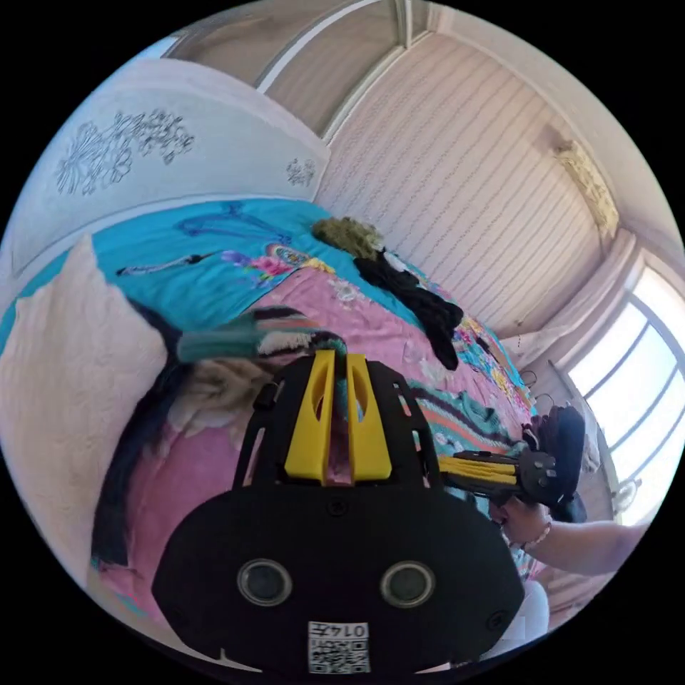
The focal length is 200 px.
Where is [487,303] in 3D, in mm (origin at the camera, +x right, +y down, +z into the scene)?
(1249, -405, 1473)

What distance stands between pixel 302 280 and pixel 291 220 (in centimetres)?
50.4

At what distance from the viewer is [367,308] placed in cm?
52.7

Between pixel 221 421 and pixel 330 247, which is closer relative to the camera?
pixel 221 421

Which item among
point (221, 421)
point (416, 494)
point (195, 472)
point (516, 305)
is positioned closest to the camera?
point (416, 494)

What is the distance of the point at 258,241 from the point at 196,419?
1.721 ft

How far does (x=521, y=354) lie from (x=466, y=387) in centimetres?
157.1

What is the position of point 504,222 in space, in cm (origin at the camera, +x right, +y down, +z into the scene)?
(120.4, -96.4, 104.3)

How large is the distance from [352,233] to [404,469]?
98.1 cm

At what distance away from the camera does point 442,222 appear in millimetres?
1196

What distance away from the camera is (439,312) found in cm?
73.4

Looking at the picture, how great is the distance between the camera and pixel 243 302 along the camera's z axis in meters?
0.327

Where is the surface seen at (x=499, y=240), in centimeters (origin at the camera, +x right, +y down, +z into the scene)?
(119.4, -84.4, 114.4)

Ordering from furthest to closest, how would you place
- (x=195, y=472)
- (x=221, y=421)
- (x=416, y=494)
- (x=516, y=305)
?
(x=516, y=305) > (x=221, y=421) > (x=195, y=472) > (x=416, y=494)

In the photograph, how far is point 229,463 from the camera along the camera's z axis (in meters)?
0.157

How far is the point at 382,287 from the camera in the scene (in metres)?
0.716

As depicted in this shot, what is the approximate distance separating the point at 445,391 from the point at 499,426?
24.0 cm

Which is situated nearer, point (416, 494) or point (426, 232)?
point (416, 494)

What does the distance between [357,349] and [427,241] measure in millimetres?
1371

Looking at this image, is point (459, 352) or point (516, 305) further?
point (516, 305)

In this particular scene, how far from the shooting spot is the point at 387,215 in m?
1.259

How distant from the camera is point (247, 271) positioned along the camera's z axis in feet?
1.289

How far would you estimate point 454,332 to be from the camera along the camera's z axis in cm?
78.9
